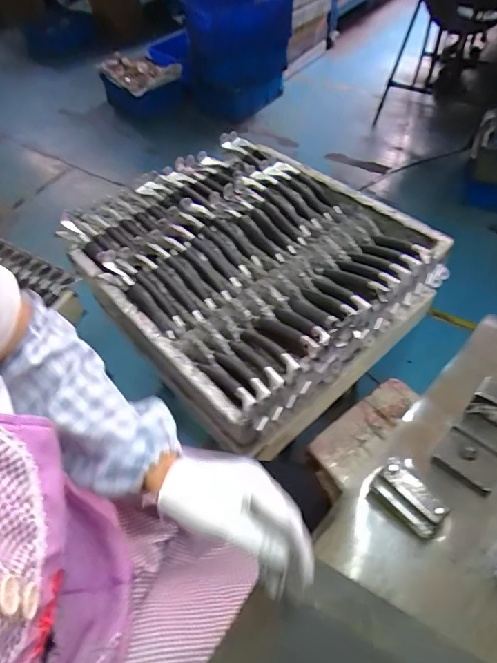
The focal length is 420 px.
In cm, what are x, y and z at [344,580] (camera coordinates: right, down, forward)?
(9.5, 24.5, 41.2)

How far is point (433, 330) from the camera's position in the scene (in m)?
1.521

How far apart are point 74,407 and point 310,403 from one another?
51.1 cm

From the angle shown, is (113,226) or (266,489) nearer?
(266,489)

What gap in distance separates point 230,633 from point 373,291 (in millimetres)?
538

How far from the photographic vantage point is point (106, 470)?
35.7cm

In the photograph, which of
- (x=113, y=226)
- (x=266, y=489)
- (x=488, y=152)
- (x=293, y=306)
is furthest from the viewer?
(x=488, y=152)

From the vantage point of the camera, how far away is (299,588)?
309 millimetres

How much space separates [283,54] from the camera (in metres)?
2.065

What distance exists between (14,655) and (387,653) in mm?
307

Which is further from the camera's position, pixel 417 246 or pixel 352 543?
pixel 417 246

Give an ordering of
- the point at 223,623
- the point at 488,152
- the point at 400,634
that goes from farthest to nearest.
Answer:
the point at 488,152 > the point at 223,623 > the point at 400,634

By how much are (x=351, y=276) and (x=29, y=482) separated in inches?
24.49

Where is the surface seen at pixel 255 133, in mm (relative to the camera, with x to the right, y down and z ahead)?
(39, -1051, 2225)

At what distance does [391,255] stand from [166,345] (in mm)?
447

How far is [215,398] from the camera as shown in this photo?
2.048ft

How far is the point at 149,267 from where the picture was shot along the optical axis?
0.795 metres

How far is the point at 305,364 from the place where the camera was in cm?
64.3

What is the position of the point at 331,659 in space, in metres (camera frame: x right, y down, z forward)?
(0.073, 0.289, 0.370)

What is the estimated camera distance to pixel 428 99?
7.682ft

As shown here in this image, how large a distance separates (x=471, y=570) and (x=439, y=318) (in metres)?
1.283

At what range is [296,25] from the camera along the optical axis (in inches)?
86.39
